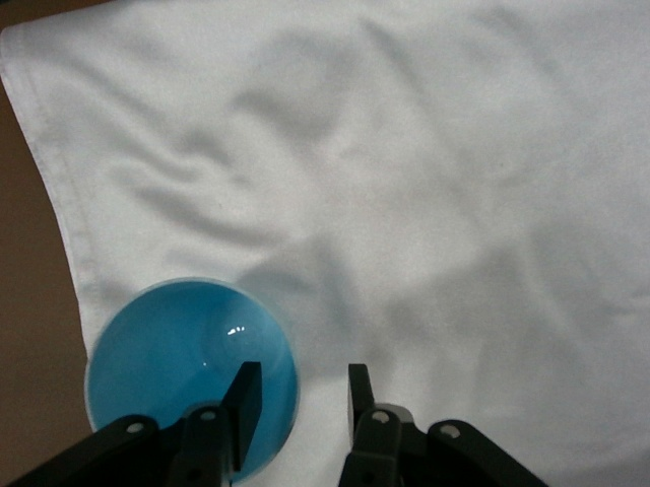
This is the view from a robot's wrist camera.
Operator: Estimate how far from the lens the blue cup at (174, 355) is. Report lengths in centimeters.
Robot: The distance from the camera to the blue cup at (174, 355) is 19.5 cm.
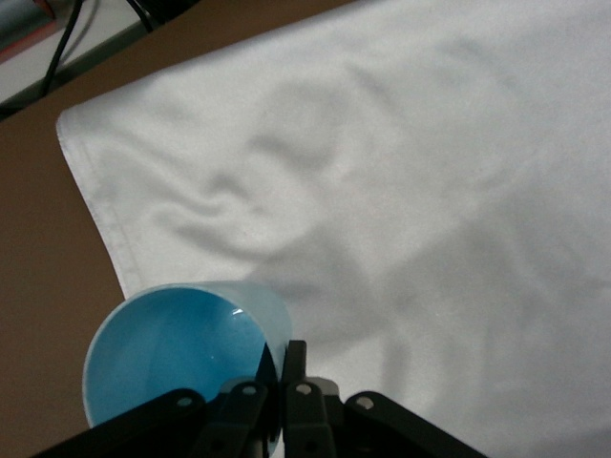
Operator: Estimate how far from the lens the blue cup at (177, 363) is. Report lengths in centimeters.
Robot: The distance from the camera to the blue cup at (177, 363) is 18.0 cm.
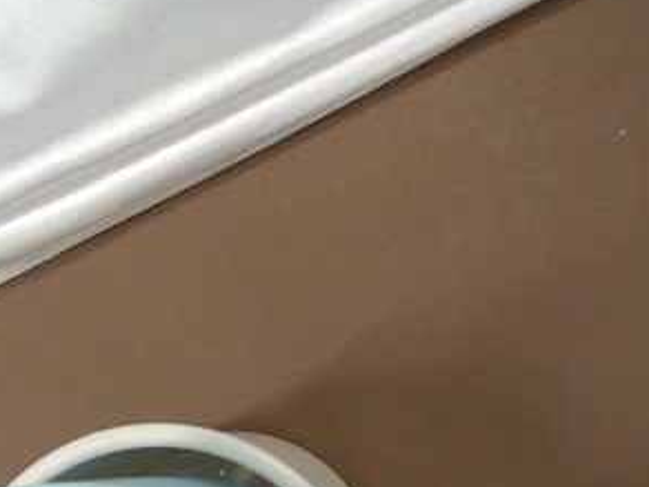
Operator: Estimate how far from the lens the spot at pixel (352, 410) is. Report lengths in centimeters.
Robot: The distance from the camera to the spot at pixel (352, 410) is 25.6 cm.
